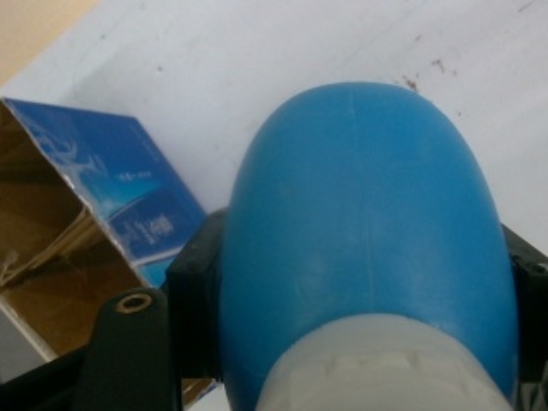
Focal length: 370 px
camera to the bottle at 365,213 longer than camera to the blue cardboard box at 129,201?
No.
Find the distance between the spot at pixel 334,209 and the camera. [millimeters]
The camera is 71 mm from the spot at pixel 334,209.
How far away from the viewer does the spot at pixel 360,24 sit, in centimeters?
37.1 cm or so.
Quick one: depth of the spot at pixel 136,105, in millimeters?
Looks like 418 mm.
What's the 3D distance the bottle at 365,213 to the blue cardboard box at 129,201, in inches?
Approximately 10.6 in.
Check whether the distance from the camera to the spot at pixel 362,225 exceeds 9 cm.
No.
